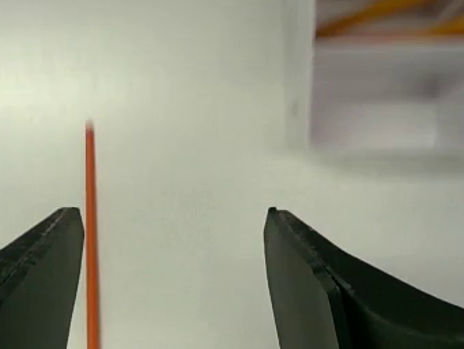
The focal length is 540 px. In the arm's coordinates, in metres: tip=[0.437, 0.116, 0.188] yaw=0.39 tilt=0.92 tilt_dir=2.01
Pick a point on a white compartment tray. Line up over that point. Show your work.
White compartment tray: pixel (393, 113)
Going straight down, the gripper lands at: (193, 199)
Gap right in the picture: about 0.121 m
Gap up in the picture: about 0.051 m
Picture right, in the arm's axes = (cos(yaw), sin(yaw)) = (cos(0.39), sin(0.39)) = (0.925, 0.380)
Picture up, in the arm's axes = (-sin(yaw), cos(yaw)) = (-0.380, 0.925)
Move = gap right * picture right + gap up * picture up = 0.121 * (0.925, 0.380) + 0.051 * (-0.380, 0.925) = (0.093, 0.093) m
Goal = tip + move = (0.437, 0.116) + (0.093, 0.093) = (0.530, 0.209) m
Length of the move = sqrt(0.093^2 + 0.093^2) = 0.132 m
Lined up before the move (within 0.02 m)? 0.132 >= 0.02, so no
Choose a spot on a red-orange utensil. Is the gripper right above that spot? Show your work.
Red-orange utensil: pixel (93, 270)
Going straight down, the gripper lands at: (193, 199)
Gap right in the picture: about -0.062 m
Gap up in the picture: about -0.044 m
Picture right, in the arm's axes = (cos(yaw), sin(yaw)) = (cos(0.39), sin(0.39)) = (0.925, 0.380)
Picture up, in the arm's axes = (-sin(yaw), cos(yaw)) = (-0.380, 0.925)
Move = gap right * picture right + gap up * picture up = -0.062 * (0.925, 0.380) + (-0.044) * (-0.380, 0.925) = (-0.041, -0.064) m
Goal = tip + move = (0.437, 0.116) + (-0.041, -0.064) = (0.396, 0.052) m
Length of the move = sqrt((-0.041)^2 + (-0.064)^2) = 0.076 m
Lined up (within 0.02 m)? 0.076 >= 0.02, so no
